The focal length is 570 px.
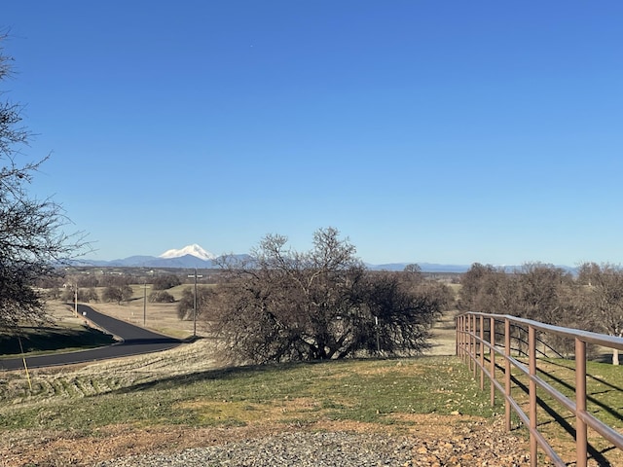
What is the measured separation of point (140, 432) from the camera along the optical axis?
23.3 feet

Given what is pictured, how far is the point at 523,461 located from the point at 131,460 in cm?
371

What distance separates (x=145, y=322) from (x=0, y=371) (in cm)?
4483

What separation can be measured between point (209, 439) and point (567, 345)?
70.8 feet

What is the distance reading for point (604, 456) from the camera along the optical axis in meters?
5.00

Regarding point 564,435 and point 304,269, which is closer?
point 564,435

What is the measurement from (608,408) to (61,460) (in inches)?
254

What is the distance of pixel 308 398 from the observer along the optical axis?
938cm

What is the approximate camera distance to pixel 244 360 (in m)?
25.3

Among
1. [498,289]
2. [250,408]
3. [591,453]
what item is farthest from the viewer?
[498,289]

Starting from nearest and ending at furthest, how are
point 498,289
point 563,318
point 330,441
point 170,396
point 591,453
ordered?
point 591,453
point 330,441
point 170,396
point 563,318
point 498,289

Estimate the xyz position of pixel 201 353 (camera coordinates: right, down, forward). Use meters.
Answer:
(-7.59, 8.34, 39.75)

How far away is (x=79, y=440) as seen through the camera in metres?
6.84

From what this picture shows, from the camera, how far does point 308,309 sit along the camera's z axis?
2516cm

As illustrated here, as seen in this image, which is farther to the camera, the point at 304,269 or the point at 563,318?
the point at 563,318

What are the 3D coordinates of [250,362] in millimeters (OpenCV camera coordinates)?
(-2673, 5667, 25188)

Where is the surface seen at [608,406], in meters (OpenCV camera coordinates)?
(3.83, 2.23, 7.39)

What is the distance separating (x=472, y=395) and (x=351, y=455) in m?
3.70

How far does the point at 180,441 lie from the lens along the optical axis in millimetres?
6496

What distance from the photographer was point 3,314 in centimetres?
1207

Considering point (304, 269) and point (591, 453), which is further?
point (304, 269)

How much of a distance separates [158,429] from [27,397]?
16.1 meters

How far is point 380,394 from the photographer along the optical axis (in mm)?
9328
